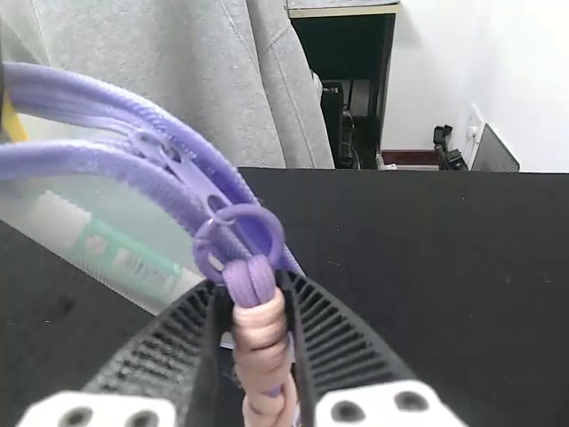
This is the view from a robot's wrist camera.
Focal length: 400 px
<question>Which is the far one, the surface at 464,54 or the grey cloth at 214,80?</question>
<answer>the surface at 464,54</answer>
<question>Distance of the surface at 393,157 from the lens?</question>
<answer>1.814 m</answer>
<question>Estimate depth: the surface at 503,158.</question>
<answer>1.200 m</answer>
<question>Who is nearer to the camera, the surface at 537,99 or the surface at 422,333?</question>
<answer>the surface at 422,333</answer>
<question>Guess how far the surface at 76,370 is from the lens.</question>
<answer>0.274 m</answer>
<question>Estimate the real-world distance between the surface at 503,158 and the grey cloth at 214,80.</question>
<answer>1.000 m</answer>
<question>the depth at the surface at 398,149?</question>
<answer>1.823 m</answer>
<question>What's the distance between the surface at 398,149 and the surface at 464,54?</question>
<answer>0.475 m</answer>
